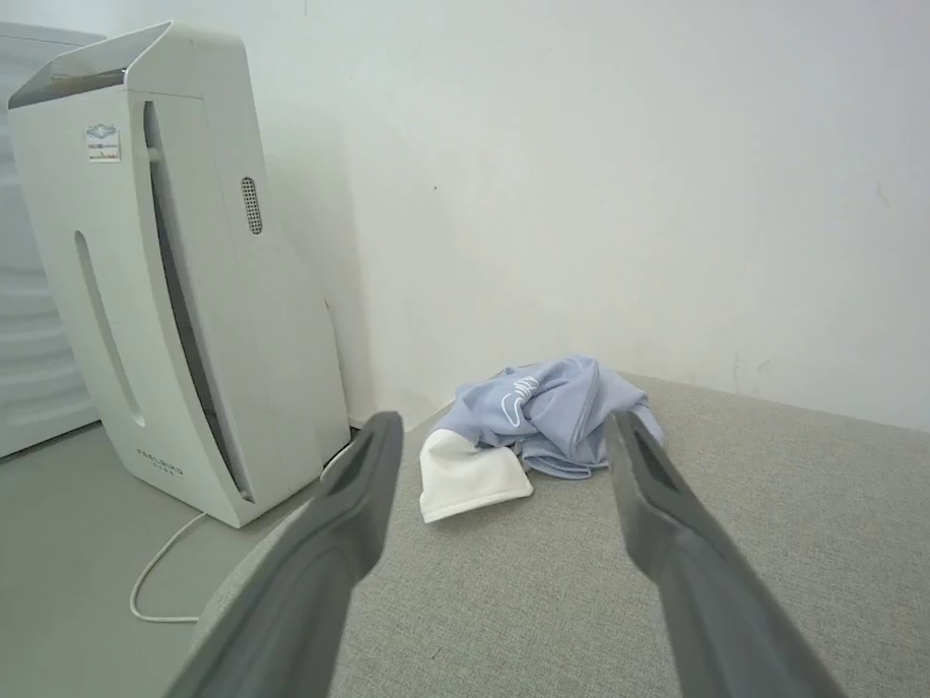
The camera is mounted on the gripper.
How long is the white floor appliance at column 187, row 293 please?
about 0.791 m
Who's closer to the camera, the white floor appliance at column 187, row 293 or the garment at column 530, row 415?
the garment
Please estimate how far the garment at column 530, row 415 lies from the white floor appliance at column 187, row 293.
about 0.627 m
